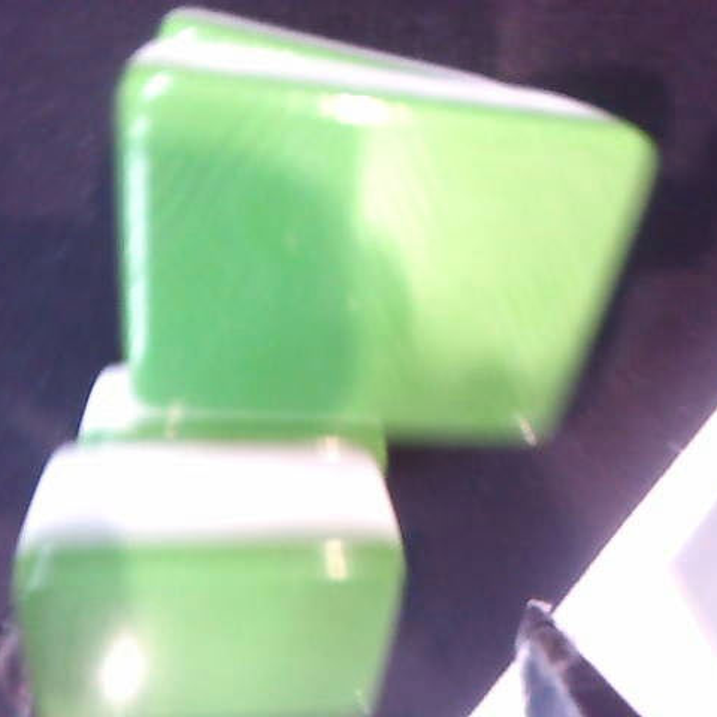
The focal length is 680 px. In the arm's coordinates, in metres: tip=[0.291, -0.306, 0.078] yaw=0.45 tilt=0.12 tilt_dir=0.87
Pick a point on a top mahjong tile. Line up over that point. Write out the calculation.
Top mahjong tile: at (211, 620)
Spot straight below the gripper: (275, 631)
Error right in the picture: about -0.008 m
Error up in the picture: about 0.012 m
Picture right, in the arm's axes = (cos(yaw), sin(yaw)) = (cos(0.45), sin(0.45)) = (0.900, 0.435)
Picture up, in the arm's axes = (-sin(yaw), cos(yaw)) = (-0.435, 0.900)
Move = error right * picture right + error up * picture up = -0.008 * (0.900, 0.435) + 0.012 * (-0.435, 0.900) = (-0.012, 0.007) m
New position = tip + move = (0.291, -0.306) + (-0.012, 0.007) = (0.279, -0.299) m
Length of the move = sqrt((-0.012)^2 + 0.007^2) = 0.014 m
Already lined up (within 0.02 m)? 0.014 < 0.02, so yes
